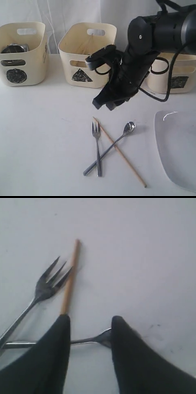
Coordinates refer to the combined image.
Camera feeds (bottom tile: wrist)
Operator: Does the direction the gripper faces take it within 1cm of the crossed chopstick at <70, 275>?
Robot: nope
Operator: how far do the fingers have to go forward to get to the crossed chopstick at <70, 275>
[centimetres] No need to be exact.
Robot: 11cm
